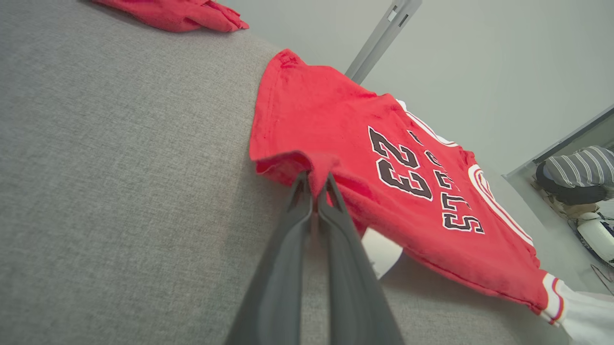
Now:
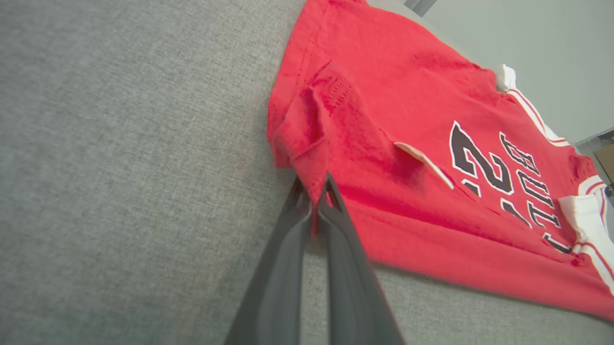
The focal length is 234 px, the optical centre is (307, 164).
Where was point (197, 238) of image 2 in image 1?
[156, 332]
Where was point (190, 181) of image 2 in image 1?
[149, 280]
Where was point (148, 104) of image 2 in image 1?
[111, 214]
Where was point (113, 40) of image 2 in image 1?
[79, 160]
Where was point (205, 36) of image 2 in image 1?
[162, 144]
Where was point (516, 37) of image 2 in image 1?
[438, 93]
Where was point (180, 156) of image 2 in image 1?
[140, 258]
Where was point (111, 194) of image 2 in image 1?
[78, 302]
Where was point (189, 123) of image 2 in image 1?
[148, 226]
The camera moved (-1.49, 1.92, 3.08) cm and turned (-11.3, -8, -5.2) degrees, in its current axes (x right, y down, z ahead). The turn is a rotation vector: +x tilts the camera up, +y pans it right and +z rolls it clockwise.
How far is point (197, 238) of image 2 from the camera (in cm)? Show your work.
Same point in image 1: (156, 332)
Lens distortion: too large to triangulate
Estimated depth ≈ 9.1 cm
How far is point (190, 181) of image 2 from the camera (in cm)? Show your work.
Same point in image 1: (149, 280)
Lens distortion: small
Without the rotation = (149, 280) rotated by (11.3, 8, 5.2) degrees = (195, 210)
Disparity in y = 210 − 181 = 29 px
Pixels from centre = 210 − 164 = 46 px
Depth = (focal length × move down − pixels from centre × move ahead) ÷ disparity = (234 × 1.92 − 46 × 3.08) ÷ 29 = (449.28 − 141.68) ÷ 29 = 307.6 ÷ 29 = 10.6 cm
